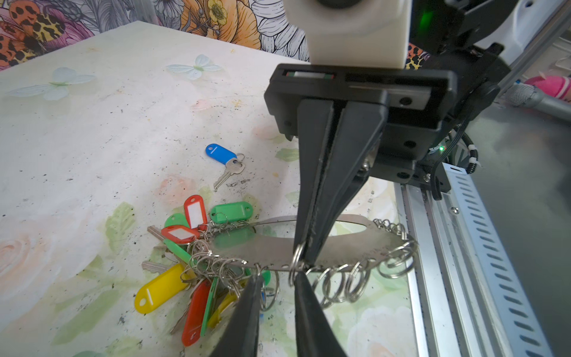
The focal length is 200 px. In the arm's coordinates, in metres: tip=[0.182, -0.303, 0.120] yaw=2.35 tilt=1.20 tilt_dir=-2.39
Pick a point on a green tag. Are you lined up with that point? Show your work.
Green tag: pixel (230, 212)
Going straight down, the gripper lands at: (266, 324)
Error right in the picture ≈ -0.044 m
Error up in the picture ≈ 0.095 m
Picture right, in the arm's axes = (cos(yaw), sin(yaw)) = (cos(2.35), sin(2.35)) = (-0.703, 0.711)
Picture up, in the arm's axes = (-sin(yaw), cos(yaw)) = (-0.711, -0.703)
Move = error right × picture right + error up × picture up = -0.044 × (-0.703, 0.711) + 0.095 × (-0.711, -0.703) = (-0.037, -0.098) m
Target = tip + move = (0.182, -0.303) + (-0.037, -0.098) = (0.145, -0.401) m
Distance to move = √((-0.037)² + (-0.098)²) = 0.105 m
Lined up (within 0.02 m)? 0.105 ≥ 0.02, so no
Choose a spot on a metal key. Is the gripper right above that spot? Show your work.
Metal key: pixel (235, 166)
Going straight down, the gripper lands at: (266, 324)
Error right in the picture ≈ -0.050 m
Error up in the picture ≈ 0.170 m
Picture right, in the arm's axes = (cos(yaw), sin(yaw)) = (cos(2.35), sin(2.35)) = (-0.703, 0.711)
Picture up, in the arm's axes = (-sin(yaw), cos(yaw)) = (-0.711, -0.703)
Move = error right × picture right + error up × picture up = -0.050 × (-0.703, 0.711) + 0.170 × (-0.711, -0.703) = (-0.086, -0.155) m
Target = tip + move = (0.182, -0.303) + (-0.086, -0.155) = (0.096, -0.458) m
Distance to move = √((-0.086)² + (-0.155)²) = 0.177 m
Lined up (within 0.02 m)? 0.177 ≥ 0.02, so no
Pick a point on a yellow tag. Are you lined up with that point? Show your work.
Yellow tag: pixel (165, 285)
Going straight down, the gripper lands at: (266, 324)
Error right in the picture ≈ -0.090 m
Error up in the picture ≈ 0.024 m
Picture right, in the arm's axes = (cos(yaw), sin(yaw)) = (cos(2.35), sin(2.35)) = (-0.703, 0.711)
Picture up, in the arm's axes = (-sin(yaw), cos(yaw)) = (-0.711, -0.703)
Move = error right × picture right + error up × picture up = -0.090 × (-0.703, 0.711) + 0.024 × (-0.711, -0.703) = (0.046, -0.081) m
Target = tip + move = (0.182, -0.303) + (0.046, -0.081) = (0.228, -0.384) m
Distance to move = √(0.046² + (-0.081)²) = 0.093 m
Lined up (within 0.02 m)? 0.093 ≥ 0.02, so no
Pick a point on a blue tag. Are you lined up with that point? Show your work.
Blue tag: pixel (221, 154)
Going straight down, the gripper lands at: (266, 324)
Error right in the picture ≈ -0.072 m
Error up in the picture ≈ 0.188 m
Picture right, in the arm's axes = (cos(yaw), sin(yaw)) = (cos(2.35), sin(2.35)) = (-0.703, 0.711)
Picture up, in the arm's axes = (-sin(yaw), cos(yaw)) = (-0.711, -0.703)
Move = error right × picture right + error up × picture up = -0.072 × (-0.703, 0.711) + 0.188 × (-0.711, -0.703) = (-0.083, -0.183) m
Target = tip + move = (0.182, -0.303) + (-0.083, -0.183) = (0.099, -0.486) m
Distance to move = √((-0.083)² + (-0.183)²) = 0.201 m
Lined up (within 0.02 m)? 0.201 ≥ 0.02, so no
